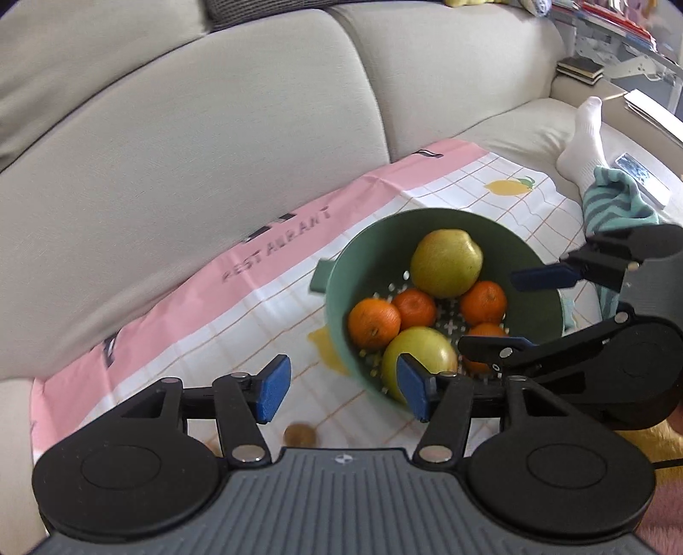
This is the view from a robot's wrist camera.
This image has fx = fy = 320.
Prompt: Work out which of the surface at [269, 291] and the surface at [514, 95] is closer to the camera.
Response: the surface at [269, 291]

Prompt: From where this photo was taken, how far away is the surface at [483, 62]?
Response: 53.4 cm

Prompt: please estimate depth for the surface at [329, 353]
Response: 29.8 cm

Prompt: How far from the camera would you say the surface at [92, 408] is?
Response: 28.2 cm

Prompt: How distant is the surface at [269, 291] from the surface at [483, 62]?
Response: 67.0 cm

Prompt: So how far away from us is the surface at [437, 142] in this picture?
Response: 53.0 cm

